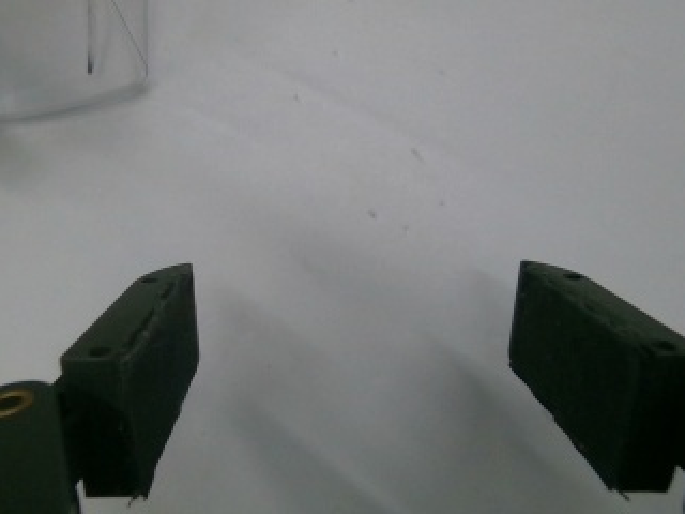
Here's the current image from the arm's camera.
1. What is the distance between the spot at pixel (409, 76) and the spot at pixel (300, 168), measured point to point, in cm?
5.5 centimetres.
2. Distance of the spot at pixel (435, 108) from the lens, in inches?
6.2 inches.
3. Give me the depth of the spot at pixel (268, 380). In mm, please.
115 millimetres.
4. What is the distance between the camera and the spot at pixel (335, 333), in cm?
12.1 centimetres.
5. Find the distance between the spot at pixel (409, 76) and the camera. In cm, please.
16.6 centimetres.
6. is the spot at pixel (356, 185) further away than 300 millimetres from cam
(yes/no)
No.
